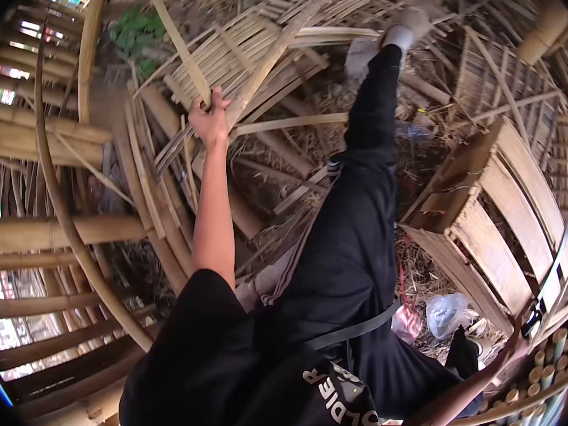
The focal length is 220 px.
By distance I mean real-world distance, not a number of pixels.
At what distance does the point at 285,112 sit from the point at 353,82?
0.270 meters

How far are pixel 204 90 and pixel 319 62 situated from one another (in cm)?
48.6

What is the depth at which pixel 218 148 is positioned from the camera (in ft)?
1.277

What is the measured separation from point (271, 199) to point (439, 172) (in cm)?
59.4

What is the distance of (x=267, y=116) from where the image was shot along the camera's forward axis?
750 millimetres

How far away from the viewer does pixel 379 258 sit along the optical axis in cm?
37.8

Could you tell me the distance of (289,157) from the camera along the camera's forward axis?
0.729 meters

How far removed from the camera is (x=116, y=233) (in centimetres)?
83.8

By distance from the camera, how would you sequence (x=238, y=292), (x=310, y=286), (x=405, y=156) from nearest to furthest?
(x=310, y=286) → (x=238, y=292) → (x=405, y=156)

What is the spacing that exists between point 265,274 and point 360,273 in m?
0.230

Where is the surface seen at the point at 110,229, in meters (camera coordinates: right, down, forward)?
(-0.866, 0.085, 0.852)

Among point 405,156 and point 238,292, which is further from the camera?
point 405,156

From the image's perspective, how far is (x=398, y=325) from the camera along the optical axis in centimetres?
45.1

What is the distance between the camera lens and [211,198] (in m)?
0.381

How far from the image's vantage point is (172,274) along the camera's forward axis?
2.406 feet

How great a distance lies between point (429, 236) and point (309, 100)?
0.577 meters

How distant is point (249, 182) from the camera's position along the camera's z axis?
79.1 centimetres

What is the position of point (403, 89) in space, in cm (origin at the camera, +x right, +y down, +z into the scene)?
(45.2, -46.9, 65.5)

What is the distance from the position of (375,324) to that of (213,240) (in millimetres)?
327

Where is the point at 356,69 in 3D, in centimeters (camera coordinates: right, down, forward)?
(22.8, -45.8, 56.9)

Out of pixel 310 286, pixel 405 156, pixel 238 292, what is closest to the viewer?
pixel 310 286

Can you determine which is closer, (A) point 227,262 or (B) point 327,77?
(A) point 227,262

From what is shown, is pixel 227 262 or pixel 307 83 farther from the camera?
pixel 307 83
